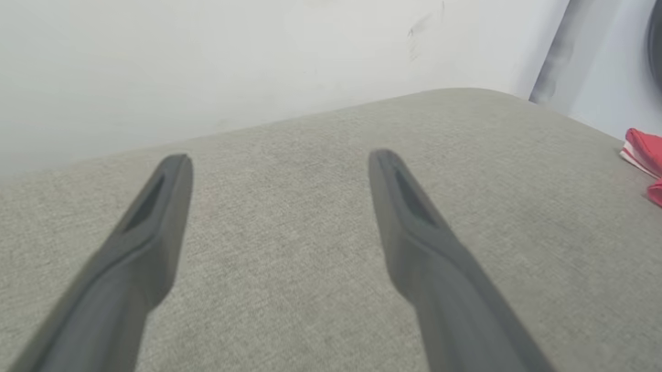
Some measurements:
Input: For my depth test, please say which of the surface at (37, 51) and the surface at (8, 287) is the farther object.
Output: the surface at (37, 51)
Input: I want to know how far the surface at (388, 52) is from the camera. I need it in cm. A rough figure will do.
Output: ~70 cm
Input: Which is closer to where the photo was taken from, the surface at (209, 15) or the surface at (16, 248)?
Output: the surface at (16, 248)
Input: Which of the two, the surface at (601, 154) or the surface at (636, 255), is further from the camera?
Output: the surface at (601, 154)
